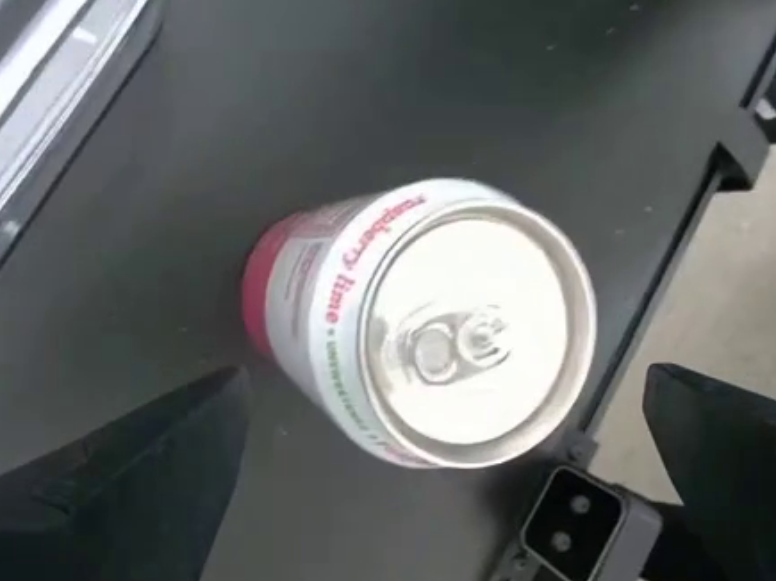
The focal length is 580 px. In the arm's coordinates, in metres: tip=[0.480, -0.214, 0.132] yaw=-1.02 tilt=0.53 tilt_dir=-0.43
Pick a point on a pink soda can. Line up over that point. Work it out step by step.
Pink soda can: at (423, 332)
Where the gripper would land: (433, 388)
Offset right in the picture ≈ -0.002 m
Offset up in the picture ≈ 0.012 m
Picture right, in the arm's axes = (cos(yaw), sin(yaw)) = (cos(-1.02), sin(-1.02)) = (0.523, -0.852)
Picture up, in the arm's axes = (-sin(yaw), cos(yaw)) = (0.852, 0.523)
Move = offset right * picture right + offset up * picture up = -0.002 * (0.523, -0.852) + 0.012 * (0.852, 0.523) = (0.009, 0.008) m
Goal = tip + move = (0.480, -0.214) + (0.009, 0.008) = (0.489, -0.206) m
Distance to move = sqrt(0.009^2 + 0.008^2) = 0.012 m
Lined up before the move (within 0.02 m)? 0.012 < 0.02, so yes
